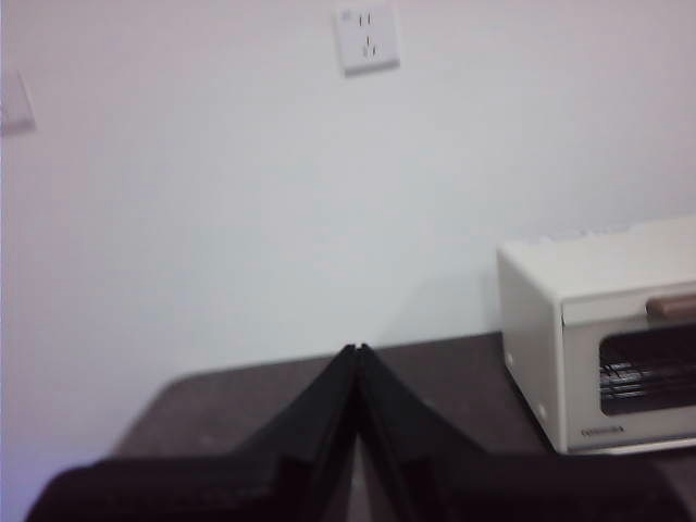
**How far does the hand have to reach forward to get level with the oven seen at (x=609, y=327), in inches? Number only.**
11.8

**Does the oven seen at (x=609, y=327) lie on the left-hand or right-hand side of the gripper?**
right

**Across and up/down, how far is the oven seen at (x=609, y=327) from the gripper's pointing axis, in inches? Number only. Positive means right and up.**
[9.1, -5.7]

